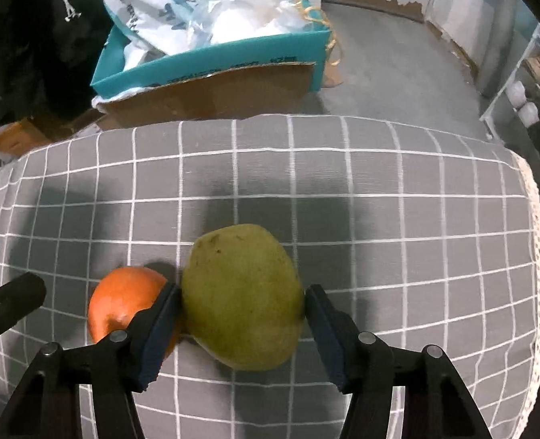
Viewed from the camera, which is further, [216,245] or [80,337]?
[80,337]

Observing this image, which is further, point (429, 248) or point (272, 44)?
point (272, 44)

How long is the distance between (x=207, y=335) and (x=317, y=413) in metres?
0.11

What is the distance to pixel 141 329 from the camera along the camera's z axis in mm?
73

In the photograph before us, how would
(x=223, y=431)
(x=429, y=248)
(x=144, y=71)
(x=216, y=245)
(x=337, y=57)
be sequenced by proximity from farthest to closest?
(x=337, y=57) > (x=144, y=71) > (x=429, y=248) > (x=223, y=431) > (x=216, y=245)

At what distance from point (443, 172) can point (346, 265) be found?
0.11m

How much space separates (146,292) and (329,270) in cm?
11.4

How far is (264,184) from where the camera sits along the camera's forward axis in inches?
6.63

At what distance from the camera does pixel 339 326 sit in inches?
3.30

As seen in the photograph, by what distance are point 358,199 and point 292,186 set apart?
4.7 cm

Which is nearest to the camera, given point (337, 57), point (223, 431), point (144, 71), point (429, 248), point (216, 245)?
point (216, 245)

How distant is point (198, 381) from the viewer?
0.14 metres

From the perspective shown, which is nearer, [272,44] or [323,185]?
[323,185]

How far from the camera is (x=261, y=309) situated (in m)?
0.10

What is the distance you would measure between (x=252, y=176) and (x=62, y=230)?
6.88 inches

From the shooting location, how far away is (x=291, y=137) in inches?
6.58

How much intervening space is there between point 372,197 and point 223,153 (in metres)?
0.11

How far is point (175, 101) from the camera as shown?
326mm

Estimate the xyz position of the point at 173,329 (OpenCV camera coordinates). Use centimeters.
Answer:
(-4.2, 4.9, 9.6)

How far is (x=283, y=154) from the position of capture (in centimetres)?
16.7

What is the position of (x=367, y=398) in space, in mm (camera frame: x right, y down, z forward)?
(28, 48, 50)

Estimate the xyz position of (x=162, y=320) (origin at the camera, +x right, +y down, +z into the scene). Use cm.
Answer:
(-4.1, 3.9, 8.4)

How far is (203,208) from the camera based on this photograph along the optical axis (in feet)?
0.55
